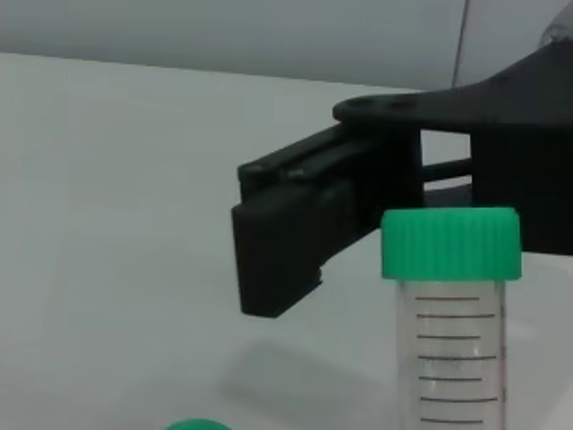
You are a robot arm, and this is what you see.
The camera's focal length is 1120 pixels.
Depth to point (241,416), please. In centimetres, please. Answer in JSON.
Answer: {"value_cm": 45.2}
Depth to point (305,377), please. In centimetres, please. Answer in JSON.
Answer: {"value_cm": 47.9}
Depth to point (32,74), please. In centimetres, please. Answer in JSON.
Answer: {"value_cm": 75.0}
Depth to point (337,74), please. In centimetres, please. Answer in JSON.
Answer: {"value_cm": 79.6}
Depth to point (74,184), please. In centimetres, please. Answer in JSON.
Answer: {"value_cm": 61.2}
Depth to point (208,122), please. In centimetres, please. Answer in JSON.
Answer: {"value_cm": 70.4}
